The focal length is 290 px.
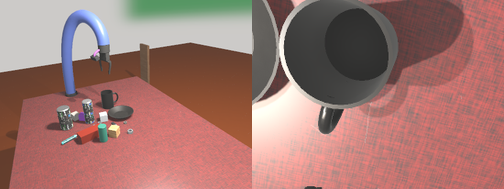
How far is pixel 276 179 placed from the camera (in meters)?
0.347

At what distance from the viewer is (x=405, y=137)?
0.321 metres

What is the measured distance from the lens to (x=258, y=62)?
31.0 centimetres

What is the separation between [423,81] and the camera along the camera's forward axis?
30.5 centimetres

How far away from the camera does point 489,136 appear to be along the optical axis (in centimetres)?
31.0

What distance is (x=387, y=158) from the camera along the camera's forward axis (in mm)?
328

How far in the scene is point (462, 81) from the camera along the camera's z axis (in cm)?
30.1
